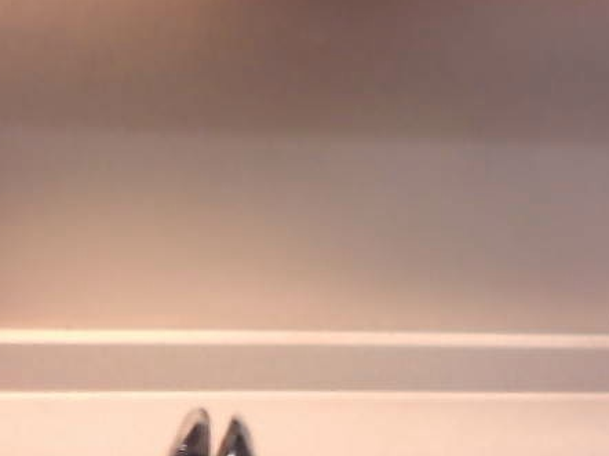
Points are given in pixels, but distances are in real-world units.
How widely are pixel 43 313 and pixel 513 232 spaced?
41.2 cm

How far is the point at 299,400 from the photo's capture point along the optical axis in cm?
55.8

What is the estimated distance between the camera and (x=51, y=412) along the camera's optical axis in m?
0.52

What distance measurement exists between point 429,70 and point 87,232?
30.9 cm

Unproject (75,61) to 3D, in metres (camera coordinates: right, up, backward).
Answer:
(-0.176, 0.128, -0.467)

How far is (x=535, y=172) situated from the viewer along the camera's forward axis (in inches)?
21.25

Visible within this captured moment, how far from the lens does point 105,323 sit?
542mm

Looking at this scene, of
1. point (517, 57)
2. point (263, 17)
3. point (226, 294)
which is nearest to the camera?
point (263, 17)

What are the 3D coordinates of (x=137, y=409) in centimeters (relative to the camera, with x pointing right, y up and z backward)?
(-14.0, -15.2, -52.9)

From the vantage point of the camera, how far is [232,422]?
19.61 inches

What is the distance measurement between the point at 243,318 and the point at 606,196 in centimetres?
33.3

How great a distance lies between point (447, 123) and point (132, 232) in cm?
27.5

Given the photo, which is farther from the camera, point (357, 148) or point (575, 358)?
point (575, 358)

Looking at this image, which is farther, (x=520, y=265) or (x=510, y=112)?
(x=520, y=265)

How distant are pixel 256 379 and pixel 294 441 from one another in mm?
74

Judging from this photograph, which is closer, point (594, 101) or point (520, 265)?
point (594, 101)

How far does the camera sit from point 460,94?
1.672 feet

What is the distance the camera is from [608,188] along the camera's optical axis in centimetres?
55.2

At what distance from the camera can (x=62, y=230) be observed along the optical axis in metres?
0.51

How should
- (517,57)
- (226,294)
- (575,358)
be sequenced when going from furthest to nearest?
(575,358), (226,294), (517,57)

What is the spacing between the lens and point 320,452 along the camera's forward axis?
49.4 cm

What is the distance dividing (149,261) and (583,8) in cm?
40.6

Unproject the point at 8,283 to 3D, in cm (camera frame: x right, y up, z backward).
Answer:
(-24.9, -4.6, -52.1)
